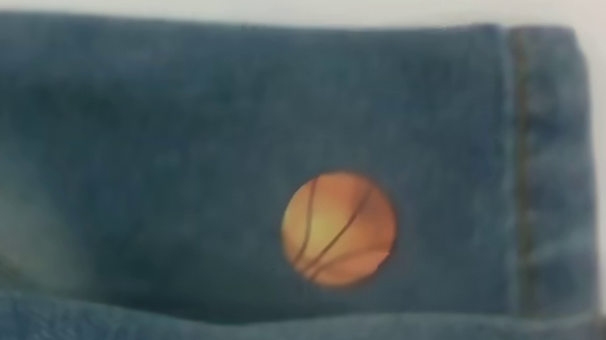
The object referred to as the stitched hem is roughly 7 cm long.
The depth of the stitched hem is 25 cm.
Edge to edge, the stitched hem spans 2 cm.
